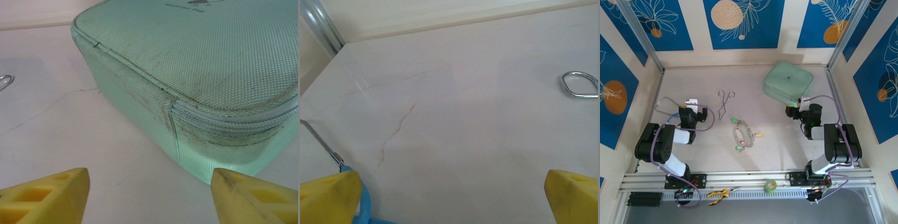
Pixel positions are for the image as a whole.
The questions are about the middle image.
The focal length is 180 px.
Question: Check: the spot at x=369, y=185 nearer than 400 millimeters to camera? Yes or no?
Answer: yes

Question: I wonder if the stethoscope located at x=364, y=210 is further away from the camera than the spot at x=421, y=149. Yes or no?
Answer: no

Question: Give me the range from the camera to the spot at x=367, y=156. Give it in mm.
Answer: 196 millimeters

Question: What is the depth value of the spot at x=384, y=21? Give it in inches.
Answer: 16.2 inches

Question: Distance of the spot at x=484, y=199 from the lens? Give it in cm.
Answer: 14.7 centimeters

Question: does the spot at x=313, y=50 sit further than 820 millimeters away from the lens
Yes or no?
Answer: no

